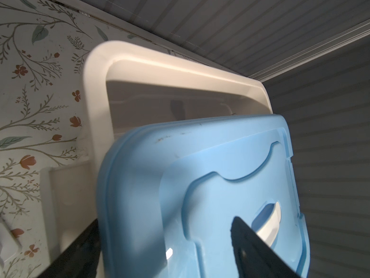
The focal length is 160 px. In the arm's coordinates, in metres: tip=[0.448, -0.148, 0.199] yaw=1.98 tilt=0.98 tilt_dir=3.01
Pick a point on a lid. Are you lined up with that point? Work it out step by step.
Lid: at (210, 190)
Spot straight below the gripper: (165, 228)
Gap right in the image ≈ 0.039 m
Gap up in the image ≈ 0.020 m
Image right, in the arm's axes = (cos(yaw), sin(yaw)) = (cos(1.98), sin(1.98)) = (-0.398, 0.917)
Image up, in the arm's axes = (-sin(yaw), cos(yaw)) = (-0.917, -0.398)
Move = gap right × image right + gap up × image up = 0.039 × (-0.398, 0.917) + 0.020 × (-0.917, -0.398) = (-0.034, 0.028) m
New position = tip + move = (0.448, -0.148) + (-0.034, 0.028) = (0.414, -0.120) m
Distance to move = √((-0.034)² + 0.028²) = 0.044 m
Lined up (within 0.02 m)? 0.044 ≥ 0.02, so no
